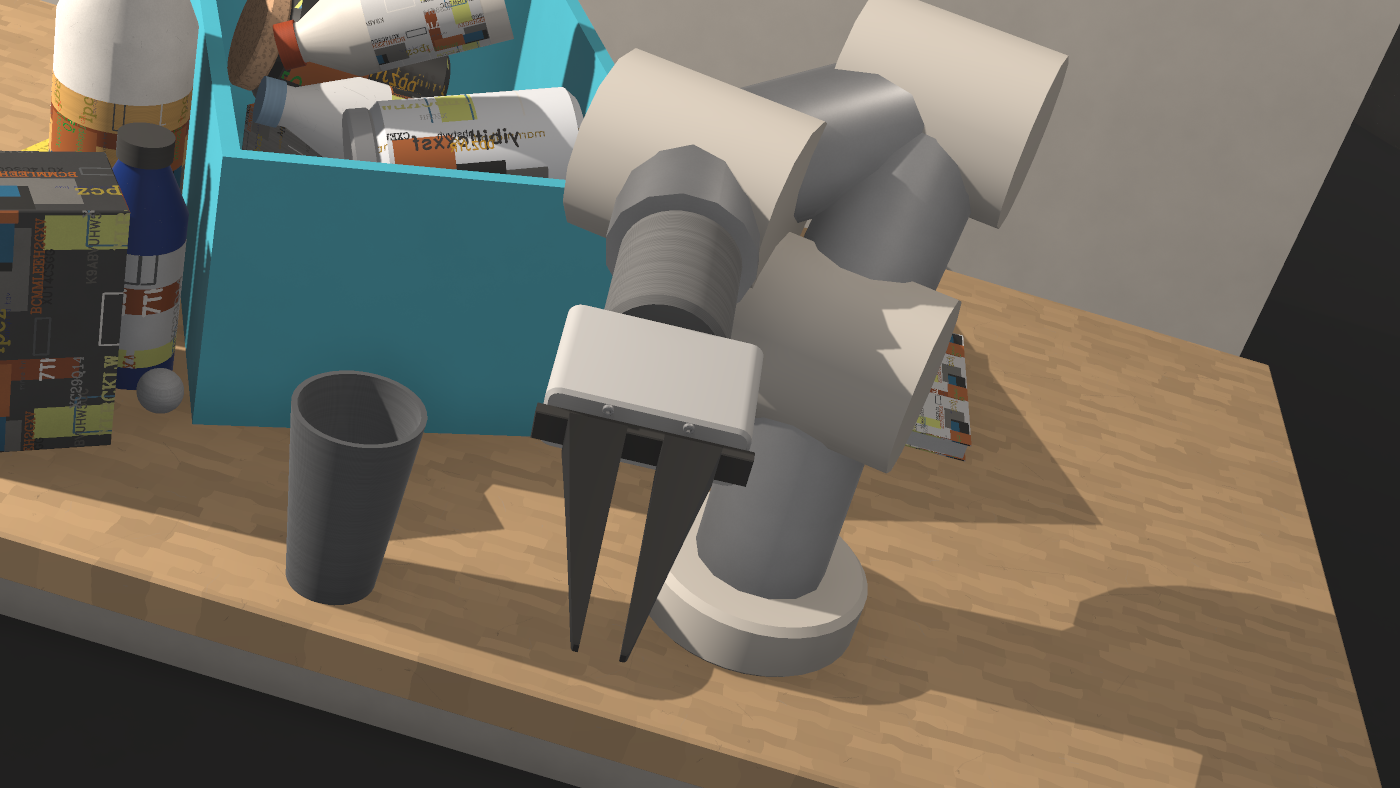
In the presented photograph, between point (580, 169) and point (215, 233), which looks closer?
point (580, 169)

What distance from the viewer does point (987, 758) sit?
3.002ft

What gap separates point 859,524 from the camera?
1068mm

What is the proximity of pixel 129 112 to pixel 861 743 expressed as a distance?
0.527 meters

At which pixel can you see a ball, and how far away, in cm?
(160, 390), 97.2 cm

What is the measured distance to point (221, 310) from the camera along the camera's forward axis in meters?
0.950

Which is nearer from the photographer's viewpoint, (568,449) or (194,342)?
(568,449)

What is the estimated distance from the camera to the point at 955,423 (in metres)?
1.172

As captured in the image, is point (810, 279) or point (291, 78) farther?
point (291, 78)

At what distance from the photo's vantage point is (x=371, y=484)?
0.843m

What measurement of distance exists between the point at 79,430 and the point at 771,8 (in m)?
0.719

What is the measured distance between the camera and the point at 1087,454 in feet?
3.965

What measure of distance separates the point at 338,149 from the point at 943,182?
0.423 metres

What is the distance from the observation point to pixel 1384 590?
2.657 meters

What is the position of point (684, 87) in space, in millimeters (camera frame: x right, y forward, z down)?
(-7, 844, -148)

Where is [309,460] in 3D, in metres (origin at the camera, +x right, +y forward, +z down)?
(-0.188, 0.838, 0.032)

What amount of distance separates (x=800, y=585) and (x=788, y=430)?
0.100 m

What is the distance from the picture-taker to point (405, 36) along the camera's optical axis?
1.107 m
